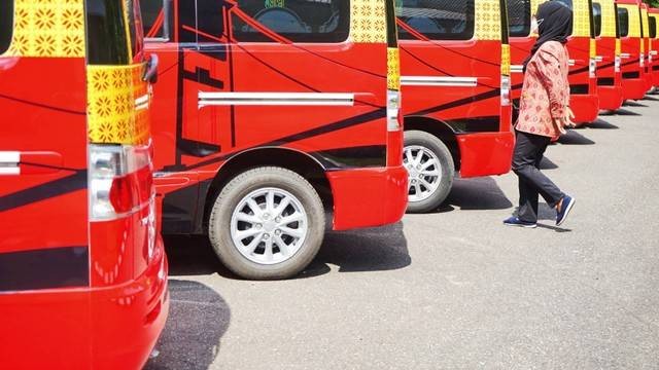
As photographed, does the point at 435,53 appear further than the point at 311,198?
Yes

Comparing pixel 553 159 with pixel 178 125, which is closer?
pixel 178 125

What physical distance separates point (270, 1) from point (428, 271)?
212 cm

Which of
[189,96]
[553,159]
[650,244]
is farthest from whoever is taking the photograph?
[553,159]

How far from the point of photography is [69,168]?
325cm

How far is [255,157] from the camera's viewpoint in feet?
19.4

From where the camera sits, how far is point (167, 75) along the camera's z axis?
558cm

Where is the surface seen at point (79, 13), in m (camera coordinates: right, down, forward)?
(-0.86, -0.59, 3.20)

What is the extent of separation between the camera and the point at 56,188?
128 inches

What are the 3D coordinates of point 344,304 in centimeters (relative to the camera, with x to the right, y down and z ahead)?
(9, 72, 555)

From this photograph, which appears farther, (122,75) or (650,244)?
(650,244)

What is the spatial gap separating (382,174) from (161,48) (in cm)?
159

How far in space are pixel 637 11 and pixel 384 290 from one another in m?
15.9

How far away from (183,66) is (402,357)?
7.26ft

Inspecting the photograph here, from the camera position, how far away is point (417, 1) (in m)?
8.25

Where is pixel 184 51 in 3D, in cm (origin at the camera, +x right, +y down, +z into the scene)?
(-87, -80, 559)

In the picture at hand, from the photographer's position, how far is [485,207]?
8.96 m

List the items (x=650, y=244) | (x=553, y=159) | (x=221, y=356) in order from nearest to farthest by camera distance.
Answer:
(x=221, y=356) → (x=650, y=244) → (x=553, y=159)

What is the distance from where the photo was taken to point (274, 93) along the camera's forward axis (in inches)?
226

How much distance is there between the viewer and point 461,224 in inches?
318

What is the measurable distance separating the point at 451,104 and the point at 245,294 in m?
3.31

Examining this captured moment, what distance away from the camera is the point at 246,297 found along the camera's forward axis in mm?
5633

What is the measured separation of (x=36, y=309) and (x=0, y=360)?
0.68 feet
